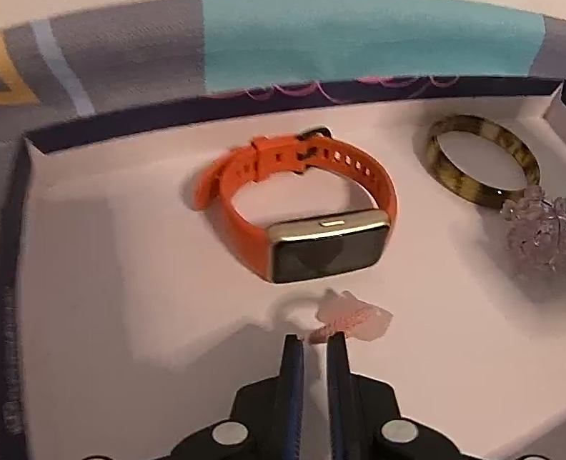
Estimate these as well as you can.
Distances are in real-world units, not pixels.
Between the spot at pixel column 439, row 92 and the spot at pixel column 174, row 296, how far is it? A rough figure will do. It's about 159 millimetres.
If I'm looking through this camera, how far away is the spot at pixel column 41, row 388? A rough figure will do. 117 millimetres from the camera.
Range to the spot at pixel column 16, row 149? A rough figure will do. Roughly 146 millimetres.
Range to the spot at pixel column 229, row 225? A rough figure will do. I'd say 151 millimetres.
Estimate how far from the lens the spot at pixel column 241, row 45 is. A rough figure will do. About 227 millimetres.
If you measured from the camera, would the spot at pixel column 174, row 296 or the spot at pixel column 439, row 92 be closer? It's the spot at pixel column 174, row 296.
